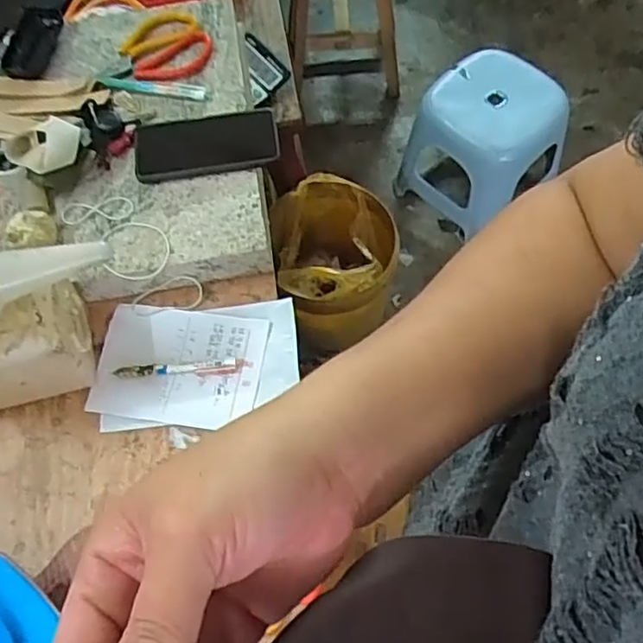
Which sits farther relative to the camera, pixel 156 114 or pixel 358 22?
pixel 358 22

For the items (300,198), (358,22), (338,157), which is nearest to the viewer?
(300,198)

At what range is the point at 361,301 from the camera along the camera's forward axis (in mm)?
1232

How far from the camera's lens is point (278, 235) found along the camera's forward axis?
1.38 meters

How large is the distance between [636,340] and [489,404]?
0.363 feet

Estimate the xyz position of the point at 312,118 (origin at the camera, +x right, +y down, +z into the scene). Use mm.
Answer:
(-25, -556, 1759)

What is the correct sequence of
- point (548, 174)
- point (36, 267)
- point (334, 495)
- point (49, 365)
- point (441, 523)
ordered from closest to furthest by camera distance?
1. point (334, 495)
2. point (441, 523)
3. point (36, 267)
4. point (49, 365)
5. point (548, 174)

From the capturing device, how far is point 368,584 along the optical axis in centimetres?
22.2

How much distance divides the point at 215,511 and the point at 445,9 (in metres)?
1.99

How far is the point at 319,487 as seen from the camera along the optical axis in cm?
22.2

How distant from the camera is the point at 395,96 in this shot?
5.855ft

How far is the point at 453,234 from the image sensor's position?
1580mm

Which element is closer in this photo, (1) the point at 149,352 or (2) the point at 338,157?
(1) the point at 149,352

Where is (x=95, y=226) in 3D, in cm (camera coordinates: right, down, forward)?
(-25.1, -10.6, 71.2)

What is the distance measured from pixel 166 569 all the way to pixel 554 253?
0.23 metres

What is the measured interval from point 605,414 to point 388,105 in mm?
1702

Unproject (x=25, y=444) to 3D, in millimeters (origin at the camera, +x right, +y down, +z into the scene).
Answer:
(-308, 128, 667)

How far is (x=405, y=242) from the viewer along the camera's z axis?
5.010ft

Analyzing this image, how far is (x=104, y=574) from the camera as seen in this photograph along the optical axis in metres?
0.20

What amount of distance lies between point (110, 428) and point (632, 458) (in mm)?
592

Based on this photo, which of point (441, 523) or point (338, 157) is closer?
point (441, 523)

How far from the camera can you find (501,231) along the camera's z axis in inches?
12.46

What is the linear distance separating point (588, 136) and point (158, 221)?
1.35 meters
